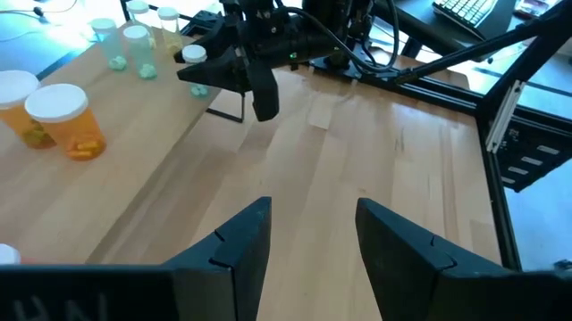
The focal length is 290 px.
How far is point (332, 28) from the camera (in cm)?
33.2
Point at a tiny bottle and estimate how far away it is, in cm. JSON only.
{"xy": [136, 34], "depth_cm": 32.6}
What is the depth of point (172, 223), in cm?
42.5
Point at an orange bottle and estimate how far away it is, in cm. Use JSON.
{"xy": [56, 103], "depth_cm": 24.6}
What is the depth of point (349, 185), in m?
0.509
